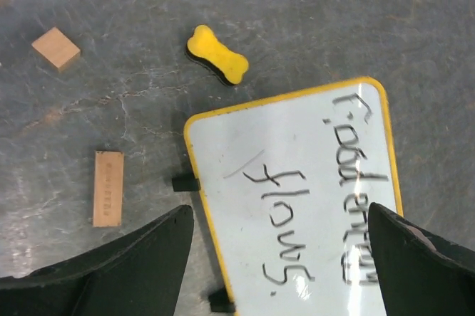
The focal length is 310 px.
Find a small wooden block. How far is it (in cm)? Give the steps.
Location: (108, 159)
Edges: (106, 225), (109, 151)
Span in the image = √((109 - 106)² + (225 - 151)²) = 74 px
Actual span ≈ 7.3 cm
Distance = focal length · actual span / span in the image = 310 · 7.3 / 74 = 30.6 cm
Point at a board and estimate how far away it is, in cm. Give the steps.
Location: (292, 151)
Edges: (214, 242), (401, 202)
Span in the image = √((401 - 214)² + (242 - 202)²) = 191 px
Actual span ≈ 20.9 cm
Distance = focal length · actual span / span in the image = 310 · 20.9 / 191 = 33.9 cm
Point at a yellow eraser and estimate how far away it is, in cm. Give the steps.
Location: (228, 63)
Edges: (192, 36), (243, 73)
Span in the image = √((243 - 192)² + (73 - 36)²) = 63 px
Actual span ≈ 6.9 cm
Distance = focal length · actual span / span in the image = 310 · 6.9 / 63 = 34.0 cm
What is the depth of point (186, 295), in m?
0.363
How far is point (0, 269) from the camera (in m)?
0.270
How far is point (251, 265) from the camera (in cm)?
35.5
